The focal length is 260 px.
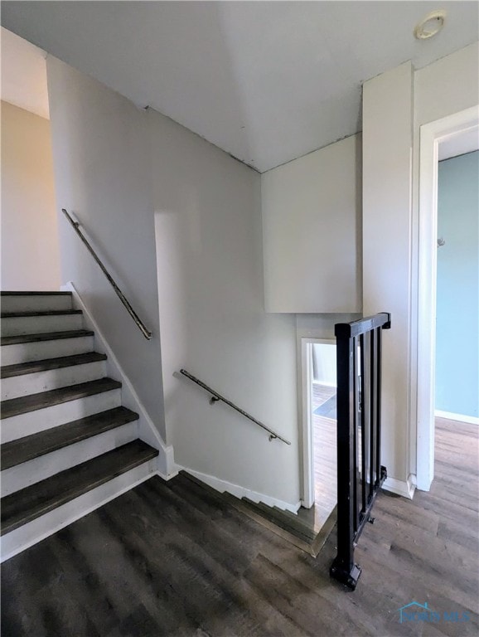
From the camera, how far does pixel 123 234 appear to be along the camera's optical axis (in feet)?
6.01

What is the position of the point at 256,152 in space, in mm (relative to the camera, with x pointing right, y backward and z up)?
(136, -2041, 1325)

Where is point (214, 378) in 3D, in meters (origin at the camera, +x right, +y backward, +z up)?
(-0.20, -2.01, -0.47)

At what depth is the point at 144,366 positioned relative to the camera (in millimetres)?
1784

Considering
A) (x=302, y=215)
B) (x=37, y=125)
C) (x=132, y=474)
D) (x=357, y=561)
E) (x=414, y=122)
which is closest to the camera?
(x=357, y=561)

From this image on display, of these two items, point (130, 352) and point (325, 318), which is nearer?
point (130, 352)

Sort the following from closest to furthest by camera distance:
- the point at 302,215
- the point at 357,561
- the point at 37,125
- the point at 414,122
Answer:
the point at 357,561 → the point at 414,122 → the point at 302,215 → the point at 37,125

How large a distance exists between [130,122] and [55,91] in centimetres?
150

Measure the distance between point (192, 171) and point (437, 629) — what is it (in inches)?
97.6

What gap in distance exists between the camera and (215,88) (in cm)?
144

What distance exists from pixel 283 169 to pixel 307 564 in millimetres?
2577

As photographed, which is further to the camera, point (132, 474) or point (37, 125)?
point (37, 125)

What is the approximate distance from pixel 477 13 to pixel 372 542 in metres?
2.26

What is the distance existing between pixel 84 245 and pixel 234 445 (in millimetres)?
2149

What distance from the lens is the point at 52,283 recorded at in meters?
3.38

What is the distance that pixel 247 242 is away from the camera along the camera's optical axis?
2.29m

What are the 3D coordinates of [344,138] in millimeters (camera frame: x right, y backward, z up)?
(756, -1846, 1294)

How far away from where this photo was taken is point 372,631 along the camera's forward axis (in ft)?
2.62

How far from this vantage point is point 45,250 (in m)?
3.30

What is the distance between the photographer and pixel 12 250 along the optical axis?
120 inches

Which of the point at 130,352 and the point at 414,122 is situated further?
the point at 130,352

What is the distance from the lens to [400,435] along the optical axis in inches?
54.4

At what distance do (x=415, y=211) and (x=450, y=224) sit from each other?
53.2 inches
